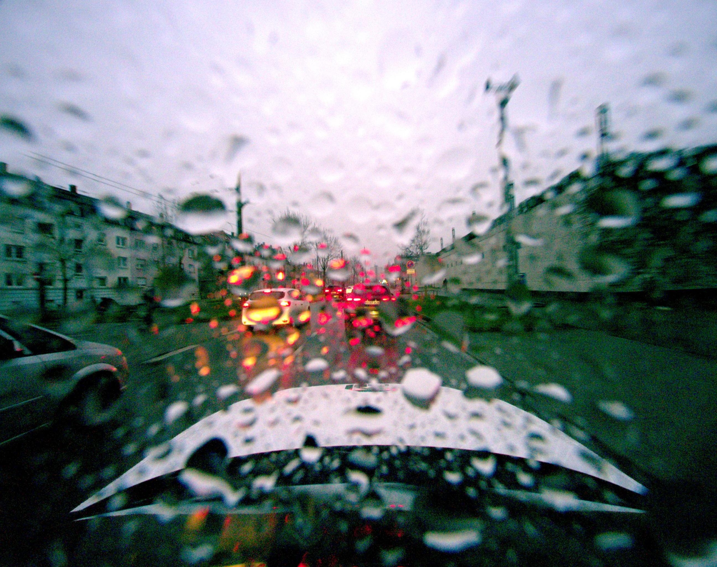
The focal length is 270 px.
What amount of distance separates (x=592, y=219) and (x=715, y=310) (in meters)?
6.10

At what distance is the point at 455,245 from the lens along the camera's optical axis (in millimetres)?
38183

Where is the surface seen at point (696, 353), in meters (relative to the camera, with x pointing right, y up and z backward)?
(5.38, -1.13, -4.34)

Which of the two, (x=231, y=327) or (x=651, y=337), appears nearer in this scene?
(x=651, y=337)

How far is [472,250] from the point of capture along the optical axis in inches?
1181

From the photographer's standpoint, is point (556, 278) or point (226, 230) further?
point (226, 230)

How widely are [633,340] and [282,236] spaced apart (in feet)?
75.3

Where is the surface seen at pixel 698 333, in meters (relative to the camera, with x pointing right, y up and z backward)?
(6.86, -1.04, -5.50)

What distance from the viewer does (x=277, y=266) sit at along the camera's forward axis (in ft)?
169

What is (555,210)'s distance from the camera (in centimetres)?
1548

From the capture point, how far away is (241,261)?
14.8m

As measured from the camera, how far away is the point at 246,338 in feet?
28.3

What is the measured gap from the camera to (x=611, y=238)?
12066mm

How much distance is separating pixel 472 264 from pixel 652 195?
18340 mm

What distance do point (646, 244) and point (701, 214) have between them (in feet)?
8.57

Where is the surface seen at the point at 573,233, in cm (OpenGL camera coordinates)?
(1102, 253, -1411)

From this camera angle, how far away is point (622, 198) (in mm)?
12058

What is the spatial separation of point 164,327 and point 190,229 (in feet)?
60.7

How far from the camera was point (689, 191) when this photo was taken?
11.9 m

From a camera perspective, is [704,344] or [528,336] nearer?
[704,344]

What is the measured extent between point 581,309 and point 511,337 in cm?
601

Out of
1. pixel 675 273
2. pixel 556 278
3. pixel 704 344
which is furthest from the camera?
pixel 556 278

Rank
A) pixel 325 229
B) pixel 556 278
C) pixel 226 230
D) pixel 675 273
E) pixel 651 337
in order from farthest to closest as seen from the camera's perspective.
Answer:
pixel 325 229
pixel 226 230
pixel 556 278
pixel 675 273
pixel 651 337
